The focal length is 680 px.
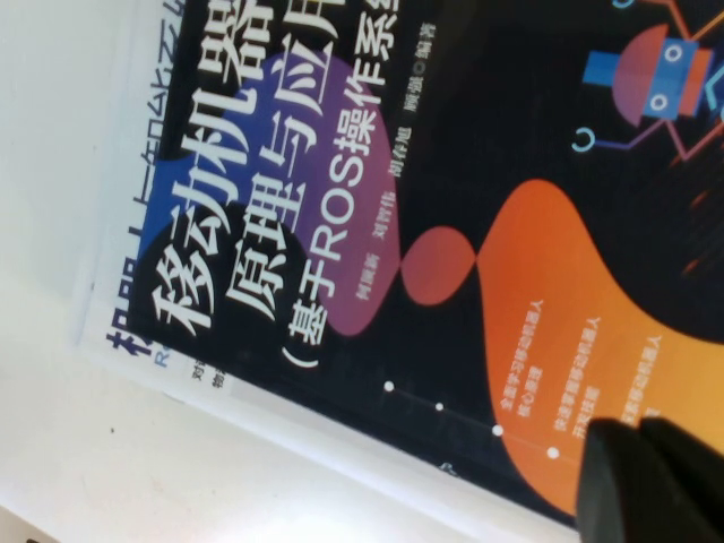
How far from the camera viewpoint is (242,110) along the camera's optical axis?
244mm

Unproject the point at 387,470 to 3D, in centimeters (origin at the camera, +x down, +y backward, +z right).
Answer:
(6.1, -23.0, 0.9)

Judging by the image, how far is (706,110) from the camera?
0.576ft

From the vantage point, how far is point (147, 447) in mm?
351

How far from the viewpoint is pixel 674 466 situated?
0.320 ft

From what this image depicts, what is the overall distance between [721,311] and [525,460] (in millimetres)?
67

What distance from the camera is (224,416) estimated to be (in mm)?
272

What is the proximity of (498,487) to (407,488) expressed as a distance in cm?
3.4

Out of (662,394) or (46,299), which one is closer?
(662,394)

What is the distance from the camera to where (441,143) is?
0.209 m

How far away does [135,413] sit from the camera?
1.162ft

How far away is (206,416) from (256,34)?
7.10 inches

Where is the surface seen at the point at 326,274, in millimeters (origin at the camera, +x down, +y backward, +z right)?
(-4, -230, -11)

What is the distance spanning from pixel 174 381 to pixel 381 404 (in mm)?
102

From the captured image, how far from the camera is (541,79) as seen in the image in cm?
19.4

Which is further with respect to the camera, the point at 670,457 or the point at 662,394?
the point at 662,394

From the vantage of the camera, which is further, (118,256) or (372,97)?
(118,256)

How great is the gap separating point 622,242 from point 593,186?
1.7 cm

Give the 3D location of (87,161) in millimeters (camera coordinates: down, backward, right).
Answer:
(-67, -367, -144)

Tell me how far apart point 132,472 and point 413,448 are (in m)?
0.196

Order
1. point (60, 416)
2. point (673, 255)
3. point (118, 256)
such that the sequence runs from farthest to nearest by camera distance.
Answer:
1. point (60, 416)
2. point (118, 256)
3. point (673, 255)

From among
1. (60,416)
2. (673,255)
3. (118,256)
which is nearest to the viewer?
(673,255)

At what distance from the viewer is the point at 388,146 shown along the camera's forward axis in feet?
0.711
